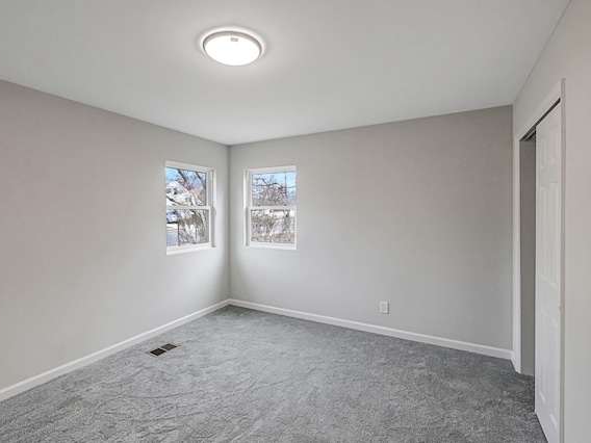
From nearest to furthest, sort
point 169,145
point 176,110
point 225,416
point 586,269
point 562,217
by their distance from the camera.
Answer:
point 586,269, point 562,217, point 225,416, point 176,110, point 169,145

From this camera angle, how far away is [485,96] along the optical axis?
9.41 ft

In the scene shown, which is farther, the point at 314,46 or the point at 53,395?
the point at 53,395

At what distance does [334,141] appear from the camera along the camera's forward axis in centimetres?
399

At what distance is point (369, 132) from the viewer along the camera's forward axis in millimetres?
3773

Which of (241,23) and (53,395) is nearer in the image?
(241,23)

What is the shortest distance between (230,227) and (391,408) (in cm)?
327

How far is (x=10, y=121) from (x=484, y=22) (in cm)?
336

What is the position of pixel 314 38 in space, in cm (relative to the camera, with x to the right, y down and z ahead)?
(11, -108, 188)

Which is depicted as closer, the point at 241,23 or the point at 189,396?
the point at 241,23

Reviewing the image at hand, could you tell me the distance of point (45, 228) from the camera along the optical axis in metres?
2.62

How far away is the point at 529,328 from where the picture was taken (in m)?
2.77

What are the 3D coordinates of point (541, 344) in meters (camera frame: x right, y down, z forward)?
(1.69, 0.85, 2.25)

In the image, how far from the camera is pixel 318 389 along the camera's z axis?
2.58 metres

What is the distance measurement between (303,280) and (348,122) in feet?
6.85

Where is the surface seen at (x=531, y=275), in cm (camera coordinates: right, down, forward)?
(199, 45, 275)

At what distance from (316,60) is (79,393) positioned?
3.10 m

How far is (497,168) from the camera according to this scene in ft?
10.4

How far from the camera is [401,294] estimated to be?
3654 millimetres

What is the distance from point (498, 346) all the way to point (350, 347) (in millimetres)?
1446

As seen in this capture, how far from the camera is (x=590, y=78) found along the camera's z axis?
4.59ft

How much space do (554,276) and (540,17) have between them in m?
1.48

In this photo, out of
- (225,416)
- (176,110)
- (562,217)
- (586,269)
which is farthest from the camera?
(176,110)
